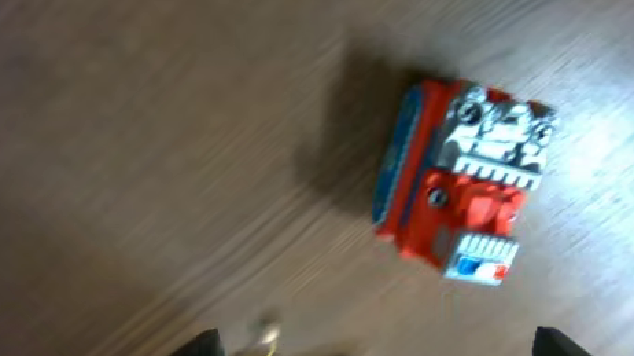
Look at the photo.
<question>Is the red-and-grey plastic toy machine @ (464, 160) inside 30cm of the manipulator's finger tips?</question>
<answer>Yes</answer>
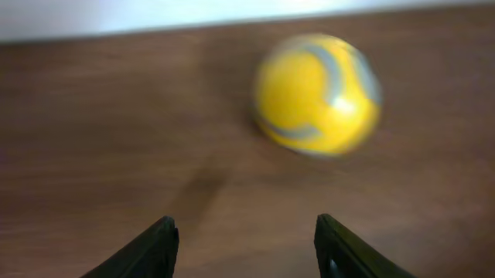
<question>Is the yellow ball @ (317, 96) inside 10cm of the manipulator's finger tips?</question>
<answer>Yes</answer>
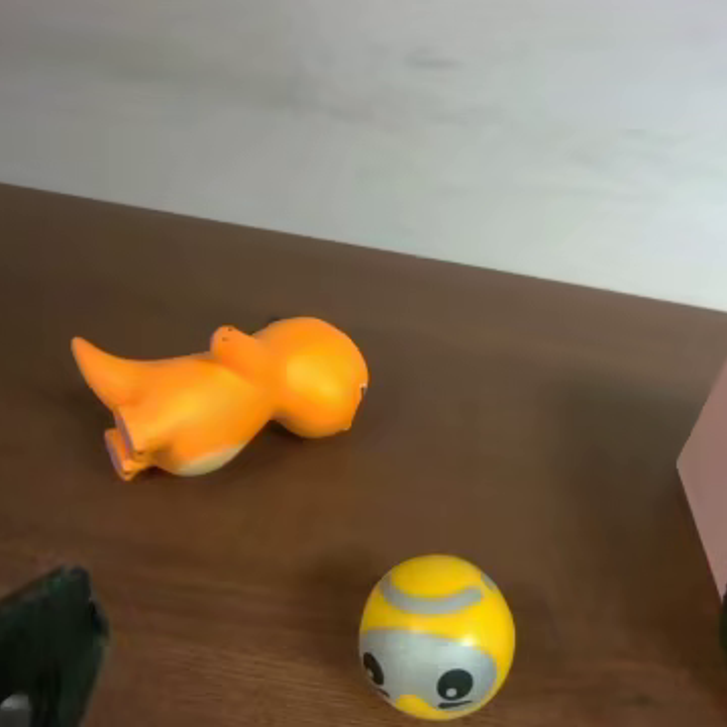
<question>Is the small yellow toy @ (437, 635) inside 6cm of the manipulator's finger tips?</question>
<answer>No</answer>
